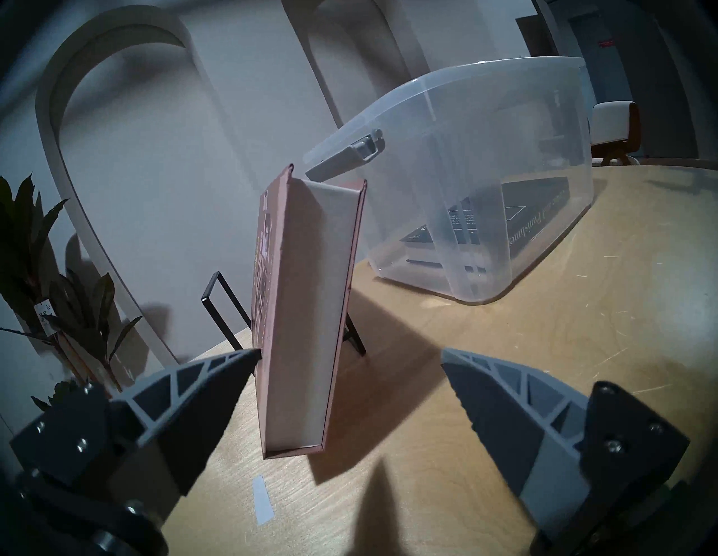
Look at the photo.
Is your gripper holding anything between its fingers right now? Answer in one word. No
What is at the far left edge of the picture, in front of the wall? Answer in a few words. A green leafy plant
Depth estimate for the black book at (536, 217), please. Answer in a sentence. In camera coordinates, the black book at (536, 217) has a depth of 29.2 cm.
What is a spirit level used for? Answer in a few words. Checking that surfaces are level
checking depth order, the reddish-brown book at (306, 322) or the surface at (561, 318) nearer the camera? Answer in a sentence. In the comparison between the reddish-brown book at (306, 322) and the surface at (561, 318), the closer to the camera is the reddish-brown book at (306, 322).
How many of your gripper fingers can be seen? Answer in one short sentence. Two of my gripper fingers can be seen.
